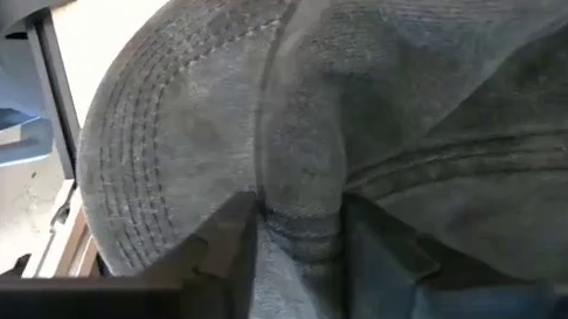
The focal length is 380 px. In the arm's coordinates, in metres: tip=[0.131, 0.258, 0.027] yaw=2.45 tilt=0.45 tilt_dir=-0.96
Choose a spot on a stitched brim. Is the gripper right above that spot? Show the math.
Stitched brim: at (145, 110)
Spot straight below the gripper: (293, 200)
Gap right in the picture: about -0.051 m
Gap up in the picture: about 0.023 m
Picture right, in the arm's axes = (cos(yaw), sin(yaw)) = (cos(2.45), sin(2.45)) = (-0.770, 0.638)
Picture up, in the arm's axes = (-sin(yaw), cos(yaw)) = (-0.638, -0.770)
Move = gap right * picture right + gap up * picture up = -0.051 * (-0.770, 0.638) + 0.023 * (-0.638, -0.770) = (0.025, -0.050) m
Target = tip + move = (0.131, 0.258) + (0.025, -0.050) = (0.156, 0.208) m
Distance to move = sqrt(0.025^2 + (-0.050)^2) = 0.056 m
Lined up (within 0.02 m)? 0.056 >= 0.02, so no
